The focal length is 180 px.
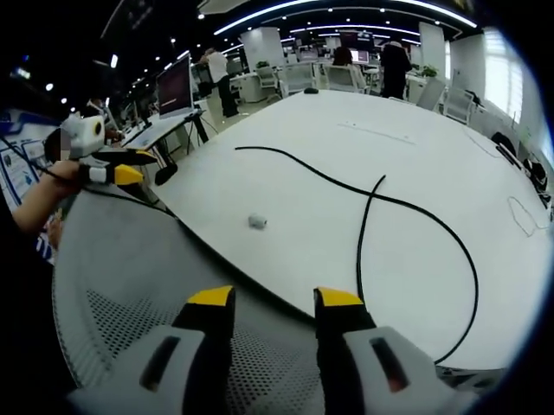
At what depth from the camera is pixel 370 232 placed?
278 millimetres

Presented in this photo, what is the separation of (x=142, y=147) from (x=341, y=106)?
2.753 feet

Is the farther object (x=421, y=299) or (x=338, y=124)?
(x=338, y=124)

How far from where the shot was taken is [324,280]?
241mm

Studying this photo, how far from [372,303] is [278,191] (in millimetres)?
280

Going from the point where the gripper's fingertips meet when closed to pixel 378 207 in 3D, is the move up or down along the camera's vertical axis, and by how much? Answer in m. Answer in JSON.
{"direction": "up", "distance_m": 0.064}

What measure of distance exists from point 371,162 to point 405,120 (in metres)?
0.435

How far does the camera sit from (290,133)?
0.578 meters

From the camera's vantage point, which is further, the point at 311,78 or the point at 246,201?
the point at 311,78

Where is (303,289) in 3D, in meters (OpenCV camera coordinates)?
(0.037, 0.113, 0.239)

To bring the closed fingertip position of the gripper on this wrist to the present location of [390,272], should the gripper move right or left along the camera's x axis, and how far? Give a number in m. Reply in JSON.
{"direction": "right", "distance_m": 0.166}

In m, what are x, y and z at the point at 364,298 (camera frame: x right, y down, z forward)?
(0.121, 0.123, 0.209)

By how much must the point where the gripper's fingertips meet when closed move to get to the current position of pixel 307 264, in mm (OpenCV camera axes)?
(42, 21, 139)

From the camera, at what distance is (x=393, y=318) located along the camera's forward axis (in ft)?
0.578

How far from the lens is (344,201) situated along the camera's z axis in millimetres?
336

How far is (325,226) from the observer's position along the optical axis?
30.5 centimetres

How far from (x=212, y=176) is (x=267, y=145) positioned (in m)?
0.195

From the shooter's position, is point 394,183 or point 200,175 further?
point 200,175

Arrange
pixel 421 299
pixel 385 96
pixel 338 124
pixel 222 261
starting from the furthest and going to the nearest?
pixel 385 96 > pixel 338 124 > pixel 222 261 > pixel 421 299

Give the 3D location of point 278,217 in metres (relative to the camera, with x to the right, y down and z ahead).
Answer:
(0.002, 0.015, 0.339)

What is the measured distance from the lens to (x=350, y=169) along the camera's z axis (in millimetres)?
397

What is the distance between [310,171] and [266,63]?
5.058 meters

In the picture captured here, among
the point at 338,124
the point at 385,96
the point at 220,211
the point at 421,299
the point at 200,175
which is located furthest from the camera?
the point at 385,96

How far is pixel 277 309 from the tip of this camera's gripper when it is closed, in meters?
0.126

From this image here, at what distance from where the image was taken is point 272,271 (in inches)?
10.54

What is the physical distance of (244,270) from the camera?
0.905 ft

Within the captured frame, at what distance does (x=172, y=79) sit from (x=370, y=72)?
10.800ft
